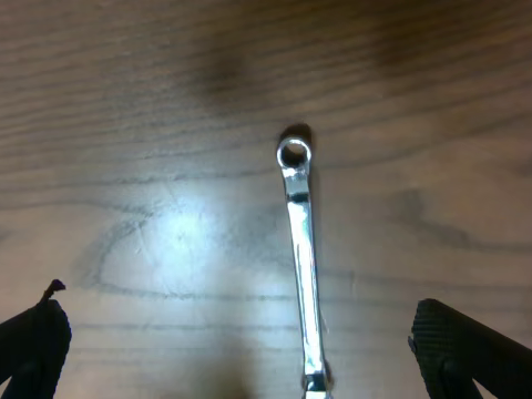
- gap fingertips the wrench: 9.3 centimeters
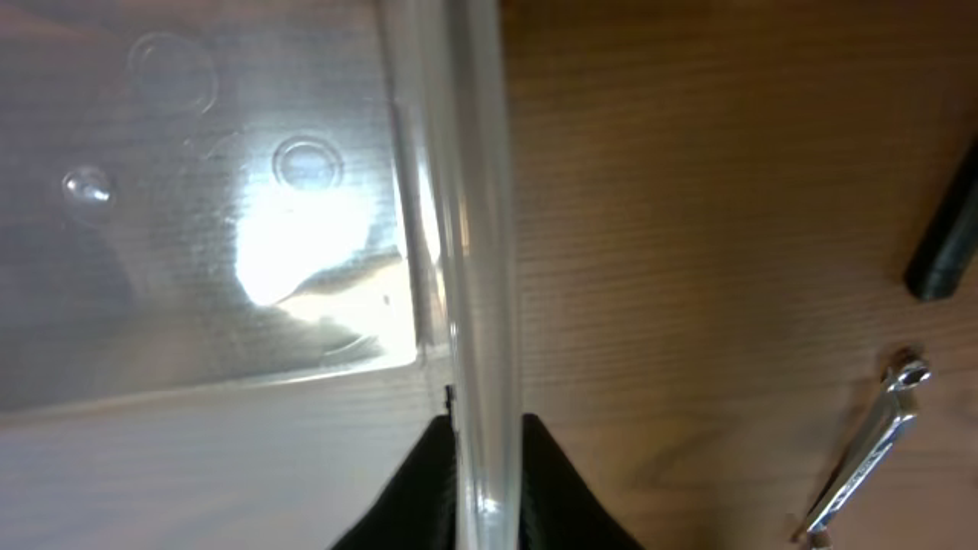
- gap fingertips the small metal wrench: 24.7 centimeters
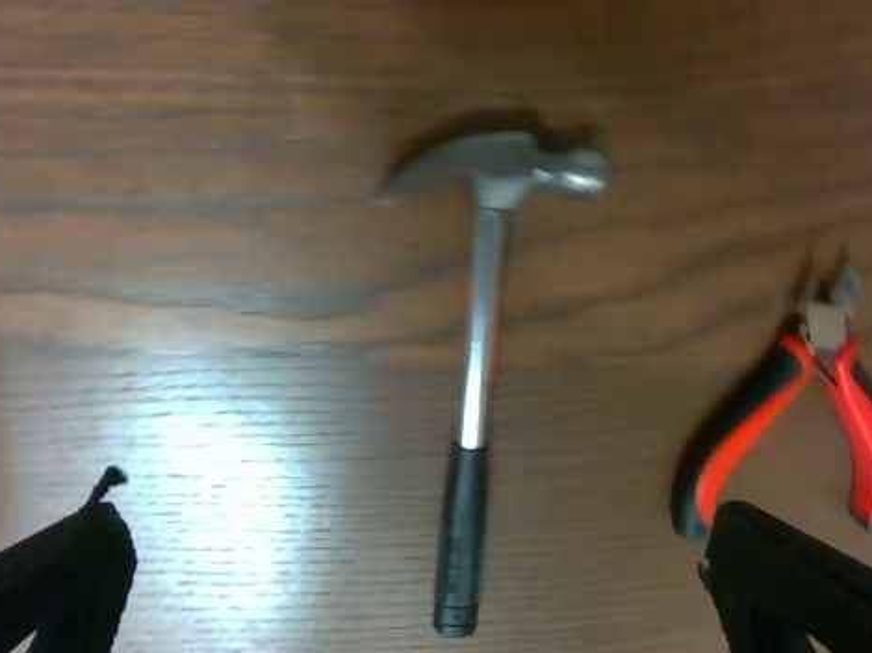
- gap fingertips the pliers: 17.6 centimeters
